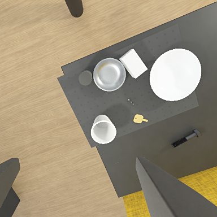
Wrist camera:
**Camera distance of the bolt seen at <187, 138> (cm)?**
It's roughly 52.5cm from the lens.

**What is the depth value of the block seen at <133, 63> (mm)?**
Its depth is about 419mm.

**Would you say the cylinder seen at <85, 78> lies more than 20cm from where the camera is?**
Yes.

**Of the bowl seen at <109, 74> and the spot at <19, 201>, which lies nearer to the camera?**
Going with the bowl seen at <109, 74>.

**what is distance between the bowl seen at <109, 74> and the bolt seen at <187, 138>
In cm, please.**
approx 32.1cm

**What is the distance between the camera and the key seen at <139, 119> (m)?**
Approximately 0.506m.

